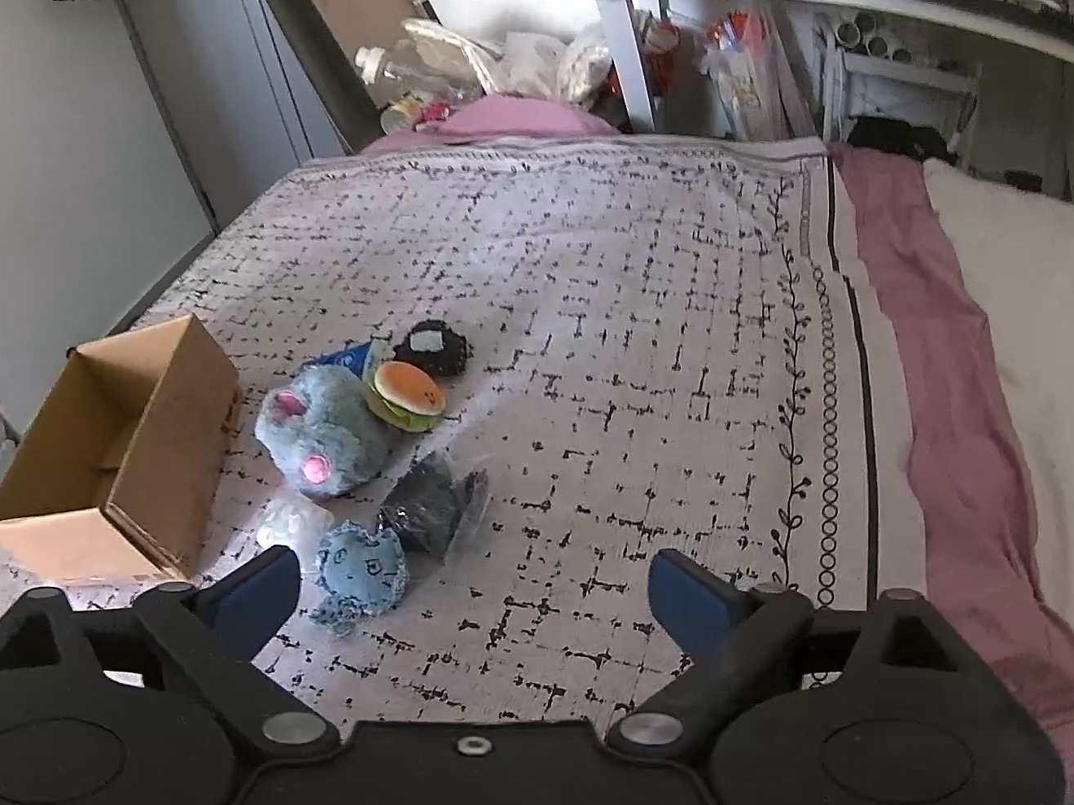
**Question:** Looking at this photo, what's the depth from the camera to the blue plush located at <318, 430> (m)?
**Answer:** around 0.371 m

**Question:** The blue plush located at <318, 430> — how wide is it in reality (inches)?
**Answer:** around 2.8 in

